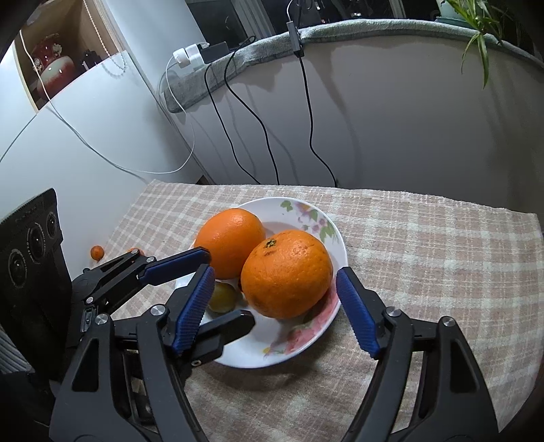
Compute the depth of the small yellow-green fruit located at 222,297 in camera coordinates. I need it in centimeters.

18.1

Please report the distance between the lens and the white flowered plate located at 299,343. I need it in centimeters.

13.0

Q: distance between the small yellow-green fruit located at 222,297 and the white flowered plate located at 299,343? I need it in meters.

0.085

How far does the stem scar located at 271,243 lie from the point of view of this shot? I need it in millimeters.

153

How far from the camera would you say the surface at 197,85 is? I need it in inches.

15.6

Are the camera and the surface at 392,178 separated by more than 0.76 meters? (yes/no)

no

